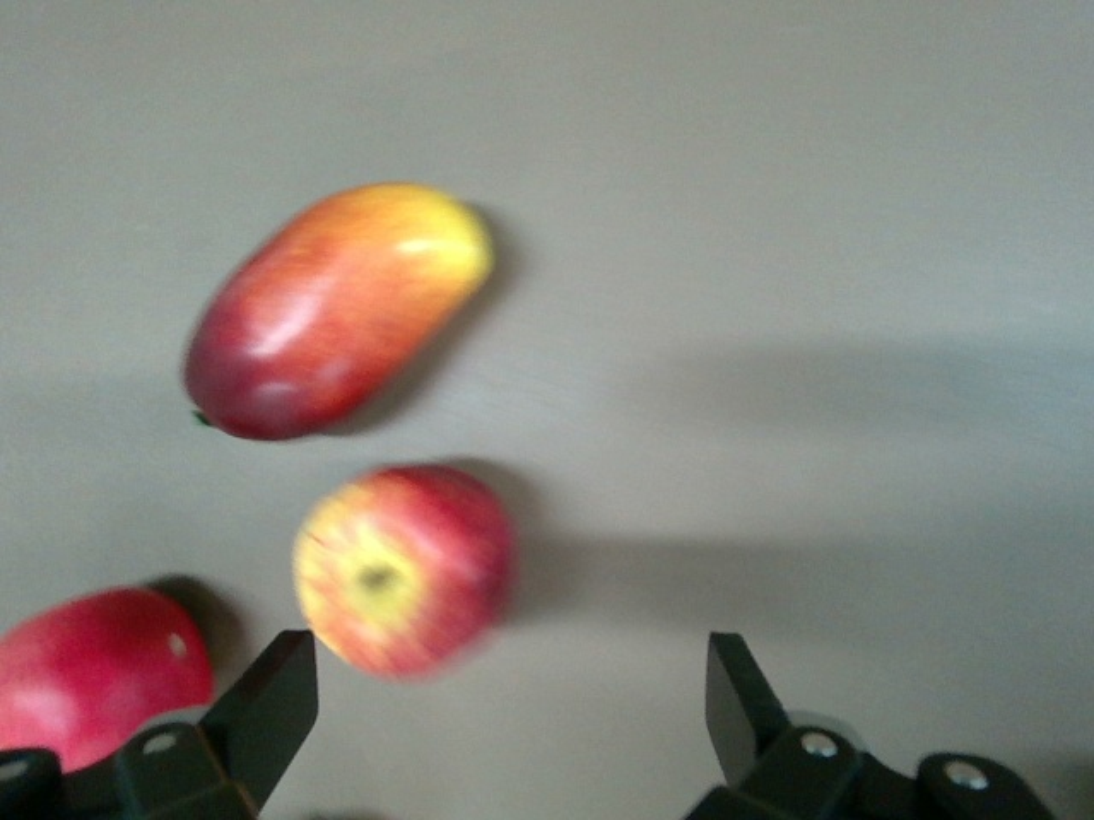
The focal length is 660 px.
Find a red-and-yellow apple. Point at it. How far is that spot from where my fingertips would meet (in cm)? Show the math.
Where the fingertips would meet: pixel (510, 667), depth: about 16.4 cm
Red-and-yellow apple: pixel (404, 562), depth: about 20.7 cm
Forward = object depth - fingertip depth = 20.7 - 16.4 = 4.3 cm
Right of the fingertips: about -3.6 cm
Down from the fingertips: about -1.7 cm
Total distance = sqrt(forward^2 + right^2 + down^2) = sqrt(4.3^2 + (-3.6)^2 + (-1.7)^2) = 5.9 cm
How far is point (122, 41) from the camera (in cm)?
28.3
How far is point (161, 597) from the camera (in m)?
0.269
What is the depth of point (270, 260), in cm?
21.9
